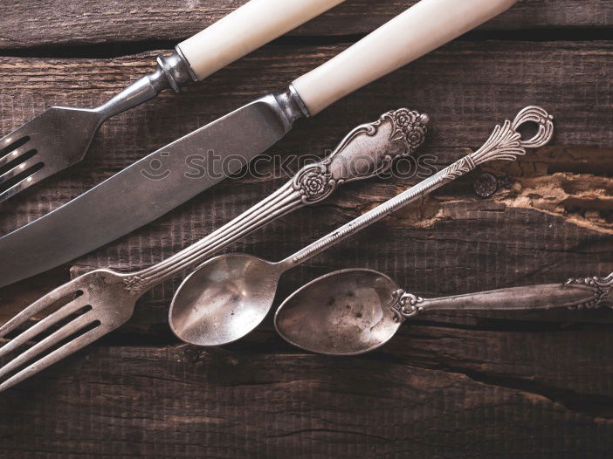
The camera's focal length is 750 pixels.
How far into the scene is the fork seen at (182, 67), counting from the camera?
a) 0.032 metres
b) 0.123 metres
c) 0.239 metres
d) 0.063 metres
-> c
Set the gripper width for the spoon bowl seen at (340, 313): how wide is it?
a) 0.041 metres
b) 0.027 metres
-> b
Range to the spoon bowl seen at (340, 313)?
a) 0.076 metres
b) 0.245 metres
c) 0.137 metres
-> b
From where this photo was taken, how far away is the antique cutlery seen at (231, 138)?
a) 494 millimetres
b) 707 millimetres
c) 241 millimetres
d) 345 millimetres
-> c
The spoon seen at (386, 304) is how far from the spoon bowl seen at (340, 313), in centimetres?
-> 1.5 centimetres
